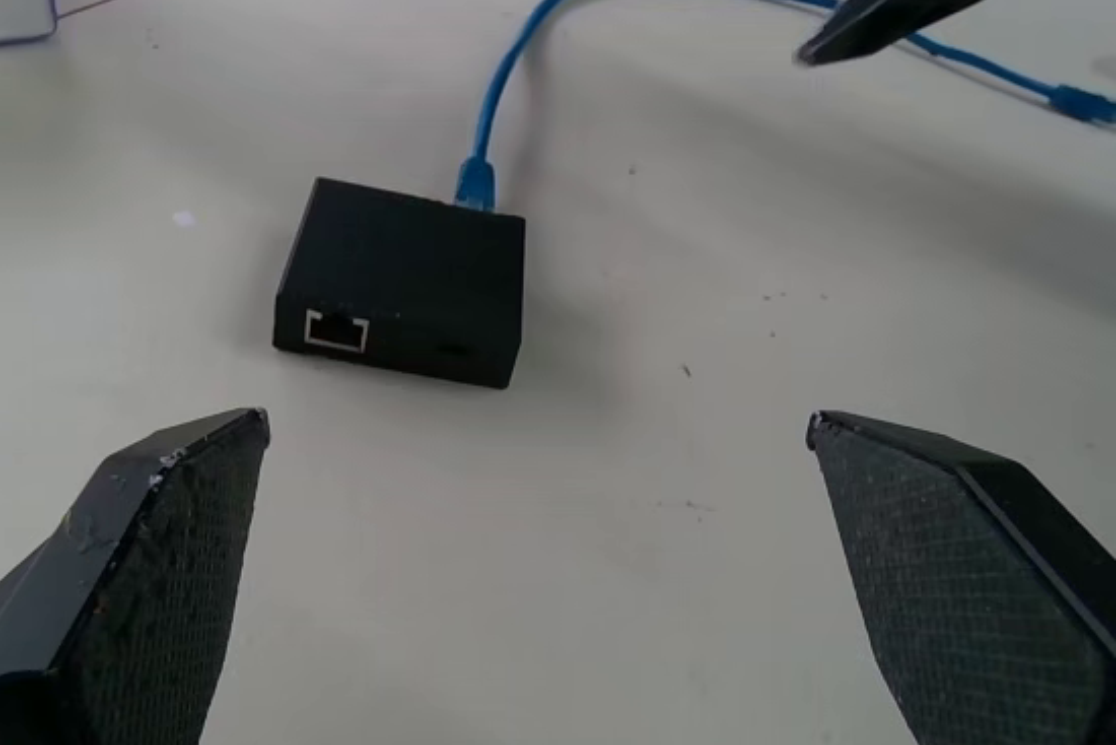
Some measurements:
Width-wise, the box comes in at 2 inches.
